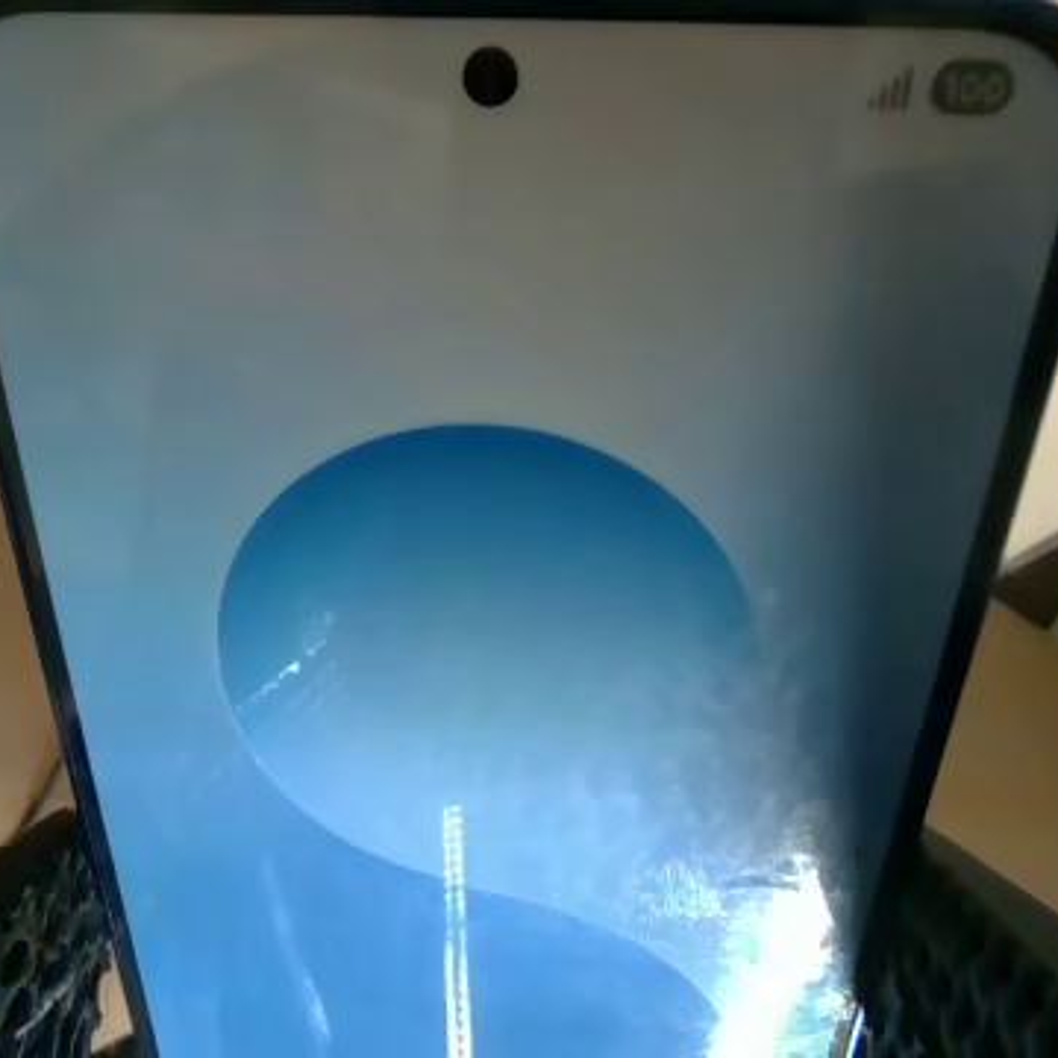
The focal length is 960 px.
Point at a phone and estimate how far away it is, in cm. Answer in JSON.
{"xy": [512, 310], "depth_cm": 6.7}
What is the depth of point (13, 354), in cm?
7.0
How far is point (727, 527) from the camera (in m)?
0.07
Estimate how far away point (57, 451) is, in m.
0.07
